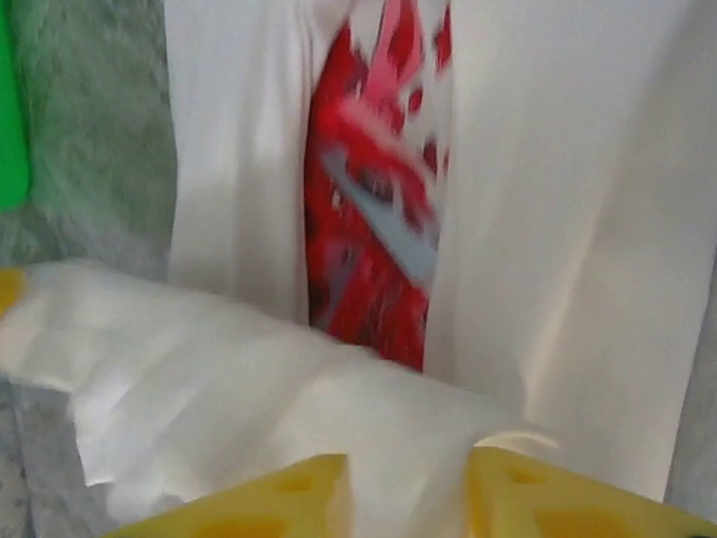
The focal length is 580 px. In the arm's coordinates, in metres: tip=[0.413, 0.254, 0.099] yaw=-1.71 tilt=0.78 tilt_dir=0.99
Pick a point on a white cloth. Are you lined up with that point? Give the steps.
White cloth: at (604, 19)
Spot straight below the gripper: (610, 359)
Gap right in the picture ≈ -0.001 m
Gap up in the picture ≈ 0.085 m
Picture right, in the arm's axes = (cos(yaw), sin(yaw)) = (cos(-1.71), sin(-1.71)) = (-0.139, -0.990)
Picture up, in the arm's axes = (-sin(yaw), cos(yaw)) = (0.990, -0.139)
Move = gap right × picture right + gap up × picture up = -0.001 × (-0.139, -0.990) + 0.085 × (0.990, -0.139) = (0.084, -0.011) m
Target = tip + move = (0.413, 0.254) + (0.084, -0.011) = (0.497, 0.243) m
Length of the move = √(0.084² + (-0.011)²) = 0.085 m
Lined up (within 0.02 m)? 0.085 ≥ 0.02, so no
